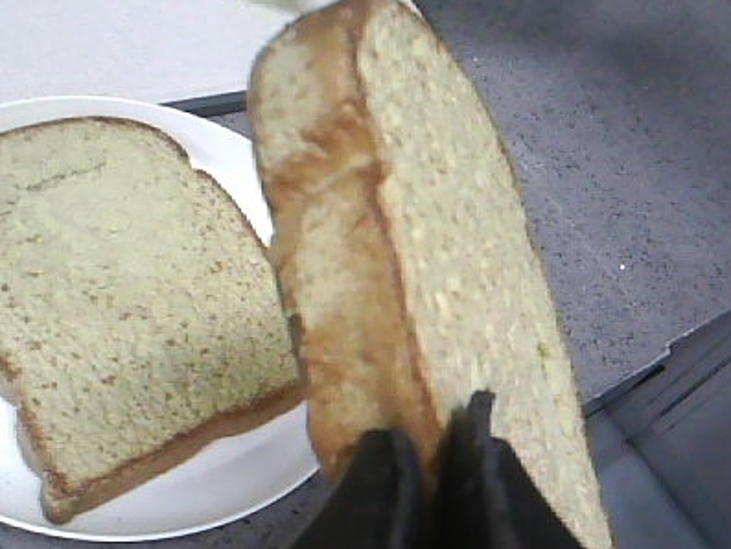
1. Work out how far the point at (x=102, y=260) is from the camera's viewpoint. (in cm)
around 32.7 cm
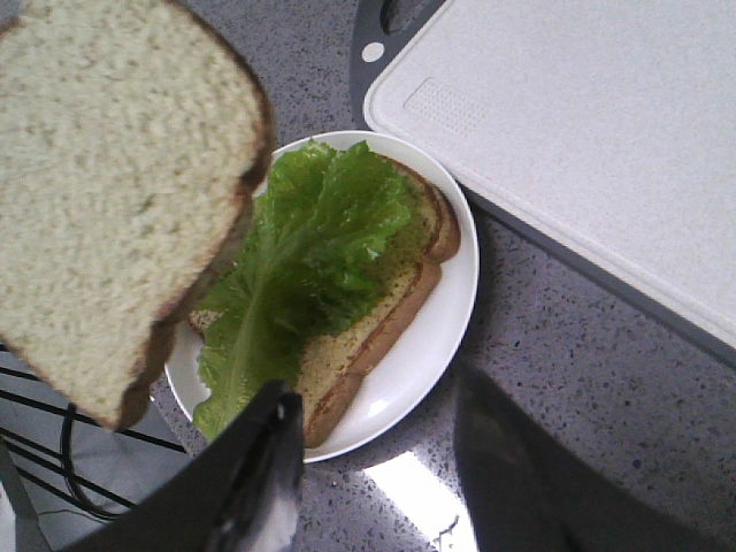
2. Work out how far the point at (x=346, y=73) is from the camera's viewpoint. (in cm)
around 37.8 cm
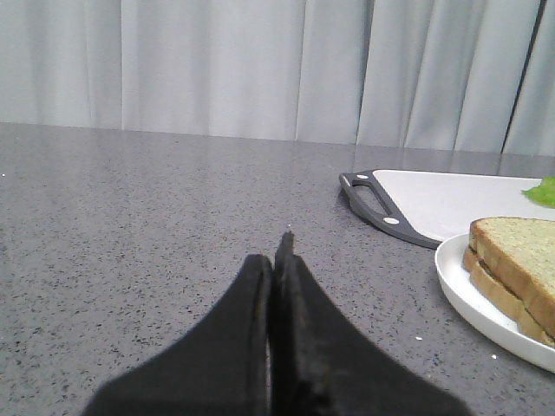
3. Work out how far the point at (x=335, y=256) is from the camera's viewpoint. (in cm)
around 36.5 cm
